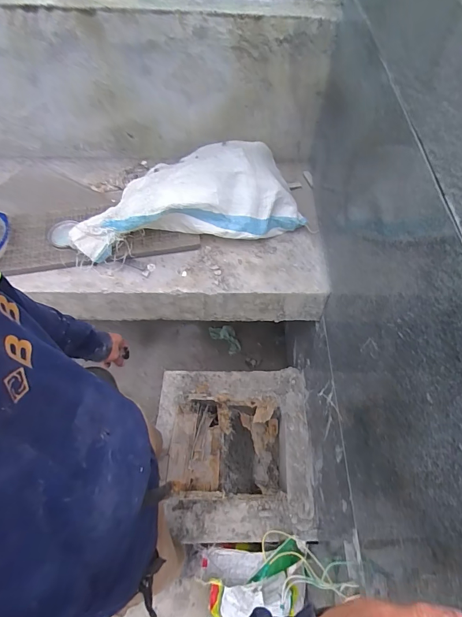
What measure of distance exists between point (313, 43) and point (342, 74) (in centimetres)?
9.5

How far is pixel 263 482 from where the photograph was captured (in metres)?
1.091

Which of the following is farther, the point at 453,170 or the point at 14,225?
the point at 14,225

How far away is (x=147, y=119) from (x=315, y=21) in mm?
454

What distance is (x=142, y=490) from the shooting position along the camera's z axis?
454 millimetres

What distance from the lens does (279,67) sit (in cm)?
82.3

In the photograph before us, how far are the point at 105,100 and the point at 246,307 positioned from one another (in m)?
0.628

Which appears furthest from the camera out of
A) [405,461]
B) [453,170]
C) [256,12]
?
[256,12]

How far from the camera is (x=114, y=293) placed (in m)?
0.821

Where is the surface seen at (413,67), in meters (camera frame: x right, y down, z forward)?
(0.263, -0.344, 0.505)

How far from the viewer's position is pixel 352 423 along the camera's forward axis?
642mm

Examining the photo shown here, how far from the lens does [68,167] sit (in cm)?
103.1

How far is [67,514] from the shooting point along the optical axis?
1.025 feet

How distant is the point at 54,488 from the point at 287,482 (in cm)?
81.0

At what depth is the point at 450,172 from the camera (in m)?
0.397

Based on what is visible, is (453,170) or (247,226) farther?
(247,226)

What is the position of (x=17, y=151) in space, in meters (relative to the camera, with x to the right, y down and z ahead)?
(-0.592, -0.434, 1.019)

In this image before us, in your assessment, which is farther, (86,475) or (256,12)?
(256,12)

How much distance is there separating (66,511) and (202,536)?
2.385ft

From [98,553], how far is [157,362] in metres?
1.132

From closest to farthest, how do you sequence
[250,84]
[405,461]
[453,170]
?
[453,170] → [405,461] → [250,84]

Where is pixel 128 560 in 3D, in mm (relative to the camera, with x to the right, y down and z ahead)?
(-135, 336, 457)

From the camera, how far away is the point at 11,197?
0.975 metres
